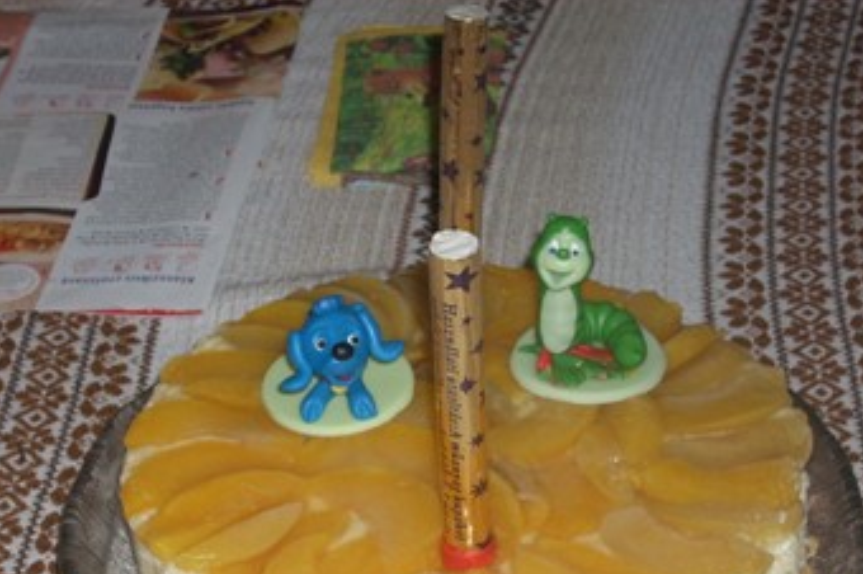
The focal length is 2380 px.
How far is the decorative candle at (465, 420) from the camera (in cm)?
80.3
